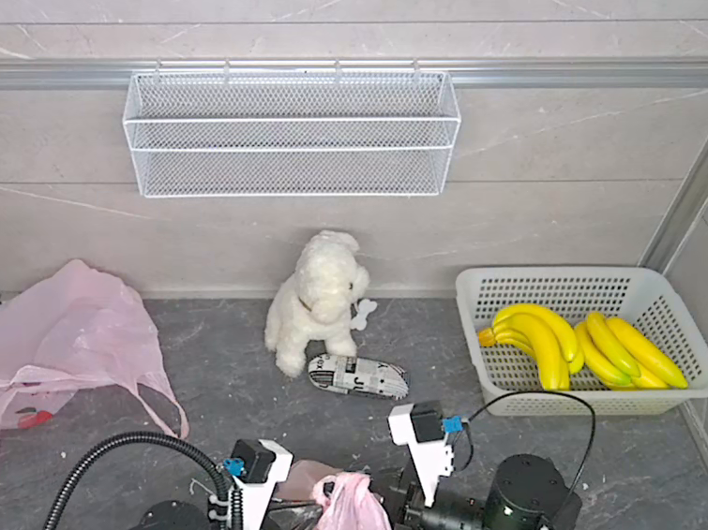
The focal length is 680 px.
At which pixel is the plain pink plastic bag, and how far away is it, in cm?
(15, 358), 102.5 cm
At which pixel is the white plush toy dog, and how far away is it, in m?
(316, 302), 0.994 m
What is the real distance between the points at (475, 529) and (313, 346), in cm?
55.2
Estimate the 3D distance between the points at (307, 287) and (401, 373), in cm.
21.9
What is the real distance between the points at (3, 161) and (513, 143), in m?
0.788
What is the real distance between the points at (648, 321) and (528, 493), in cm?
71.4
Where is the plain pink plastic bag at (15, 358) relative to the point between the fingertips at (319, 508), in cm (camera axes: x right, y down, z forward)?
-43.6, -15.2, 32.9
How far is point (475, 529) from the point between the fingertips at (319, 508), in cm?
15.5
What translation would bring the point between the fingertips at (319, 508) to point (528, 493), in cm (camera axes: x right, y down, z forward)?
16.6, -4.3, -12.9
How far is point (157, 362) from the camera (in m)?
1.077
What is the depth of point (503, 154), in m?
1.057
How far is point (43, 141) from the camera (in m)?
1.039
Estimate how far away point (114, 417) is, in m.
1.072
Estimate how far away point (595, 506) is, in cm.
97.1
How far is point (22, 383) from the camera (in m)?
0.971
